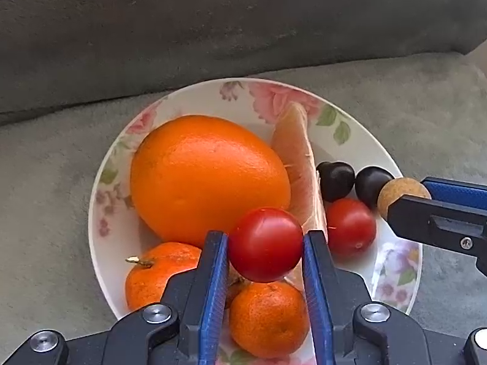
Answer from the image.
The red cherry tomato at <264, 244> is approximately 0.02 m in width.
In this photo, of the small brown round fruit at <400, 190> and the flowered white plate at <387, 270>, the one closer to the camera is the small brown round fruit.
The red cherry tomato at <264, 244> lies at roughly 0.11 m from the camera.
